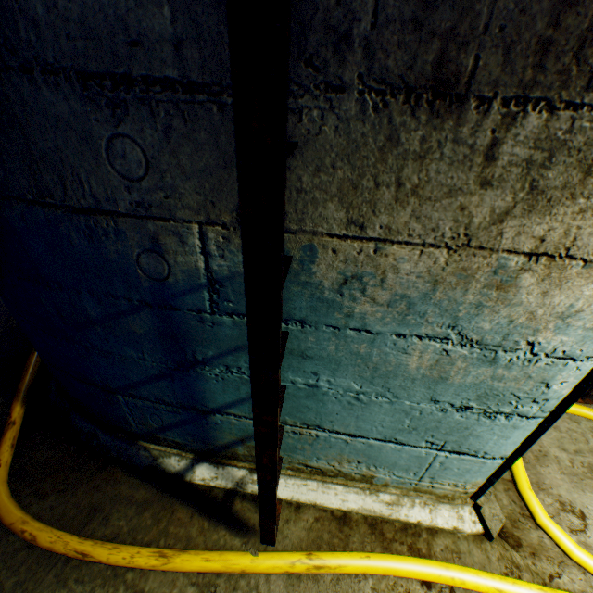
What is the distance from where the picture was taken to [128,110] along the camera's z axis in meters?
0.71

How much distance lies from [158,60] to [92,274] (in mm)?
726

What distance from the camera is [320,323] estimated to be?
102cm

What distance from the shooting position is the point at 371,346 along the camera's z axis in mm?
1043

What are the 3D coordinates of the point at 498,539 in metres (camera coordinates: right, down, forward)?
(1.09, 1.31, 1.60)

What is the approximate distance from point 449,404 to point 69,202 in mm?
1487

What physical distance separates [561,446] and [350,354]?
206 cm

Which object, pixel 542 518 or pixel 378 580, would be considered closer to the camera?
pixel 378 580

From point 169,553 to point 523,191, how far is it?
2016mm

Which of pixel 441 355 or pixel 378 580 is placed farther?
pixel 378 580

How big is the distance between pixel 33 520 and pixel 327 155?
2206 millimetres

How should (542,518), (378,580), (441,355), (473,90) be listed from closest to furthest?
(473,90) < (441,355) < (378,580) < (542,518)

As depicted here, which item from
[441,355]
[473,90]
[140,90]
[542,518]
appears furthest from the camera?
[542,518]

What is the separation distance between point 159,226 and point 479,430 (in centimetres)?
144

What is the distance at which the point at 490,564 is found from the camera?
151cm

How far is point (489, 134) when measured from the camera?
0.64 meters

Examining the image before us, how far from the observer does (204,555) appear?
1431 millimetres

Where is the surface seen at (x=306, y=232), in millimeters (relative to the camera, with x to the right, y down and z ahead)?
(27, -180, 830)

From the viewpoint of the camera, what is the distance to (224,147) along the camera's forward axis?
732 mm

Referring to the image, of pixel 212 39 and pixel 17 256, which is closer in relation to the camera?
pixel 212 39

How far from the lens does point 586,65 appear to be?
558 mm

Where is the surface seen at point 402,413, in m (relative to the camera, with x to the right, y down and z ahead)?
(0.44, 0.49, 1.24)

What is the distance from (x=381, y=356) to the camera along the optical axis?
41.9 inches
